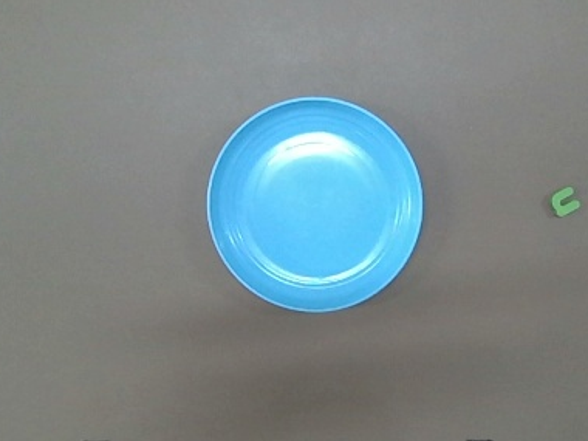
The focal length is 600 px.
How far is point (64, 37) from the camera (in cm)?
55.6
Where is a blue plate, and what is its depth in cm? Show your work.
Pixel: (314, 197)
Endpoints: (208, 205), (421, 205)
Apparent size = 421 - 208 = 213 px
Actual size ≈ 19.6 cm
Distance = focal length * actual size / apparent size = 600 * 19.6 / 213 = 55.2 cm
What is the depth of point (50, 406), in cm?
59.5
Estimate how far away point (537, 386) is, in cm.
59.5
